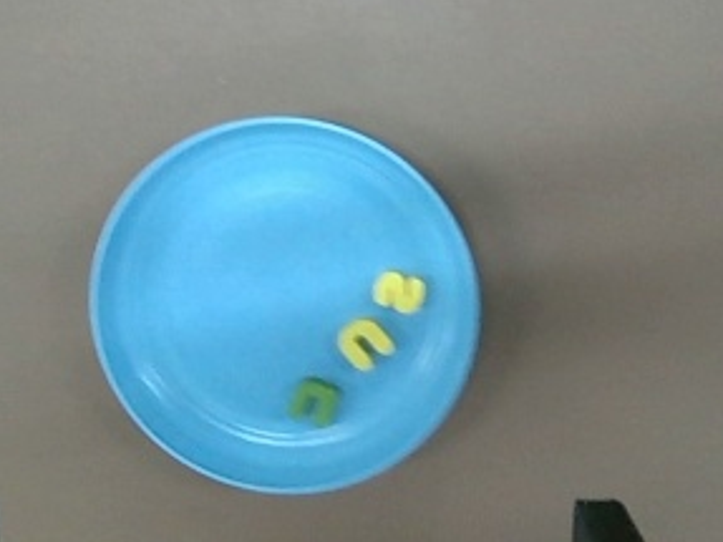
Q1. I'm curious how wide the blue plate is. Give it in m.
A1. The breadth of the blue plate is about 0.198 m.

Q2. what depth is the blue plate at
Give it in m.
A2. The estimated depth of the blue plate from the camera is 0.513 m.

